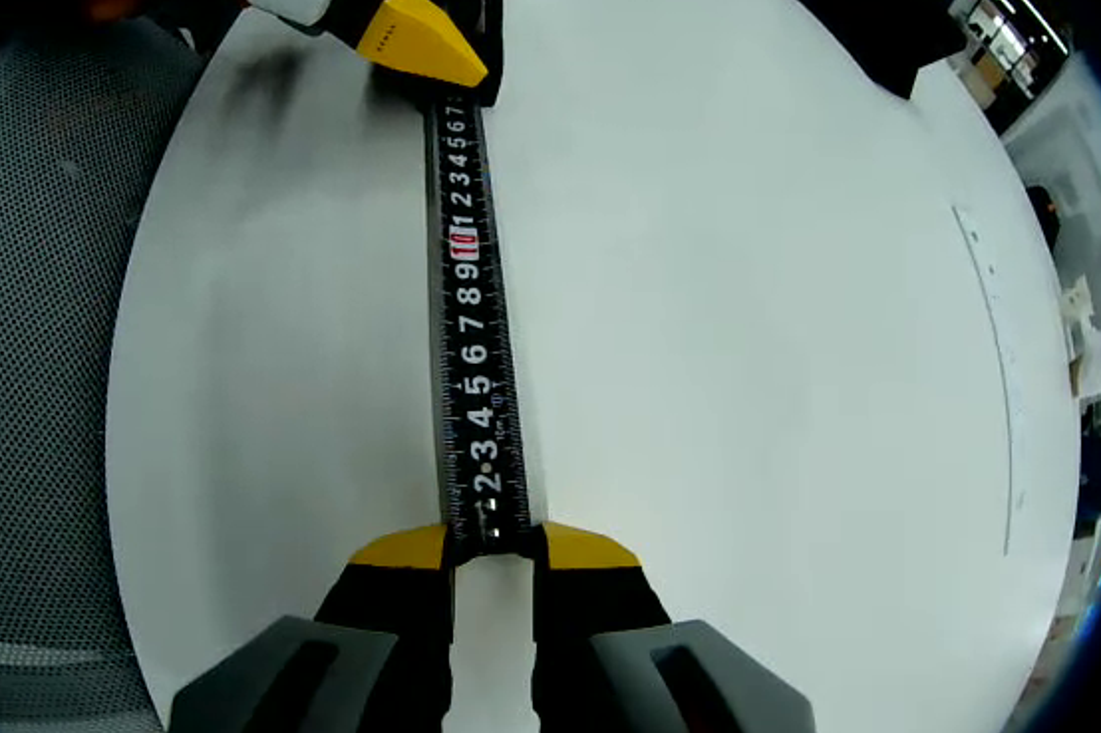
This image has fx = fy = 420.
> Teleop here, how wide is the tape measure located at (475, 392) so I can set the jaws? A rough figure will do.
2 cm
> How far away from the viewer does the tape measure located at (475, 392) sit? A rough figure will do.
12 cm
